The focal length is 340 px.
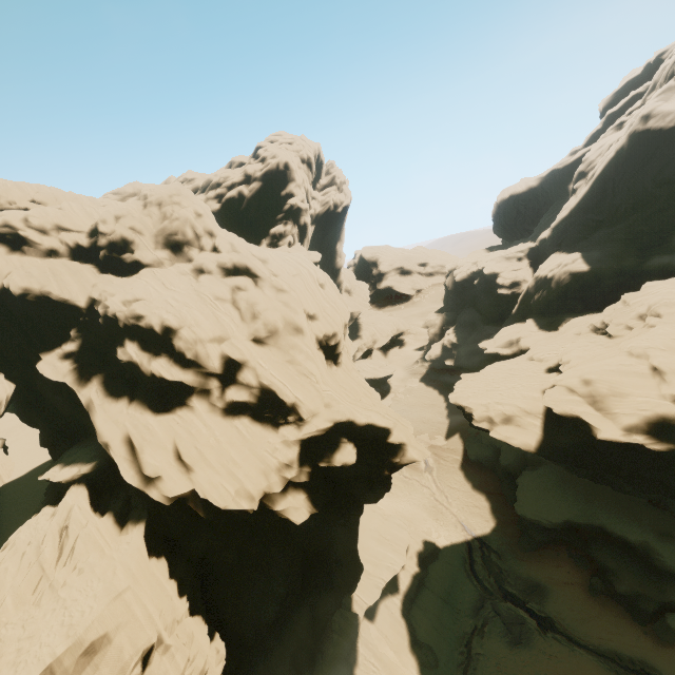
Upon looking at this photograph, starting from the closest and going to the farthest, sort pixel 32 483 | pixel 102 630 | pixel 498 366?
pixel 102 630, pixel 498 366, pixel 32 483

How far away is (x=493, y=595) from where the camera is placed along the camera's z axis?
33.3 metres

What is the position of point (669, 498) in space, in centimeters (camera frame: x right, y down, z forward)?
(2443, 1185, 2486)

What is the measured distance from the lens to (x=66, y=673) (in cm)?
1430

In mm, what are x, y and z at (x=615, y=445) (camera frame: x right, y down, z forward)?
(21538, 8378, 26156)

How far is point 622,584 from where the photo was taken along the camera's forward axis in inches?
1107

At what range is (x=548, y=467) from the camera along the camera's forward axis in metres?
38.6

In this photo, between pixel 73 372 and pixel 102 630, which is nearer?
pixel 102 630

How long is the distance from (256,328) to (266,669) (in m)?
23.9

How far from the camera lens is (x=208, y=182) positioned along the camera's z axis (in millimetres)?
48875

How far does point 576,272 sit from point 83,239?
59263 mm

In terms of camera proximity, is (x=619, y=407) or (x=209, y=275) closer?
(x=619, y=407)

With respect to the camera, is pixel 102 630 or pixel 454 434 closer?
pixel 102 630

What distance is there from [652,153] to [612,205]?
23.2 ft

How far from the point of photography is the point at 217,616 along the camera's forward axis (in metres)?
22.0

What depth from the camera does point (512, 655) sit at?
28359 mm

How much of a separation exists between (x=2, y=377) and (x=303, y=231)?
37127 mm

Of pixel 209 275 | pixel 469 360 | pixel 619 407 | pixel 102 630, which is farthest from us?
pixel 469 360

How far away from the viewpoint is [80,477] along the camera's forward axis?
23422 millimetres

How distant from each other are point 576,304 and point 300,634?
49.0 meters

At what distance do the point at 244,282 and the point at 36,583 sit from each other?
24046 millimetres

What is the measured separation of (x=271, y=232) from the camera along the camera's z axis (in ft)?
154

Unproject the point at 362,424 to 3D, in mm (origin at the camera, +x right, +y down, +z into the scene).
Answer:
(1842, 6465, 25078)
